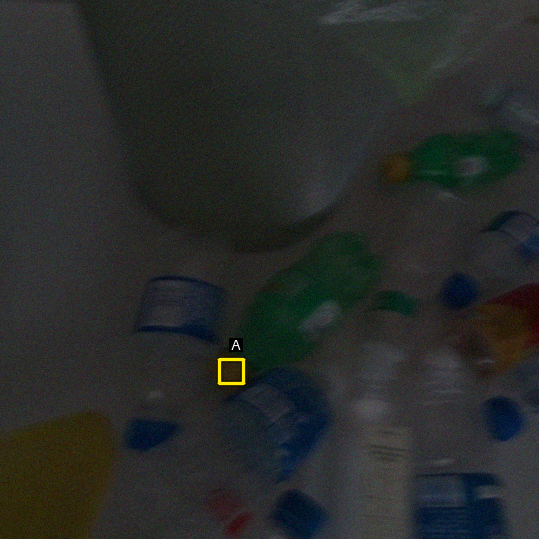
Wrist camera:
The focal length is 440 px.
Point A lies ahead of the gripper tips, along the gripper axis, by 17 cm.
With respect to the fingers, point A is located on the left.
